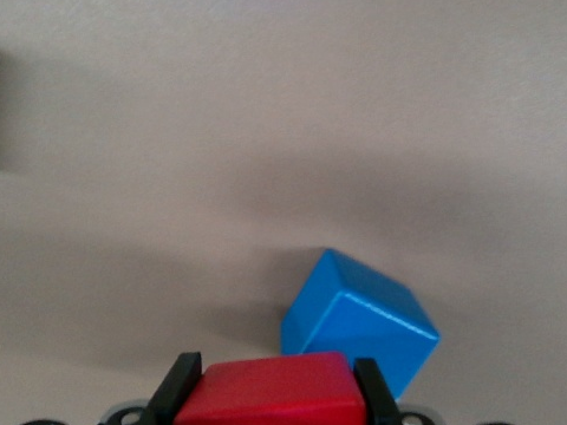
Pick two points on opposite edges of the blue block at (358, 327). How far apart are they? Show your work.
True size ≈ 6.7 cm
Edges: (296, 295), (424, 361)
Size in pixels = √((424 - 296)² + (361 - 295)²) = 144 px
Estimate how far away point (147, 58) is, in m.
0.197
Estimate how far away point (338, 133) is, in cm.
21.1
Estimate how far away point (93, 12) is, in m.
0.191
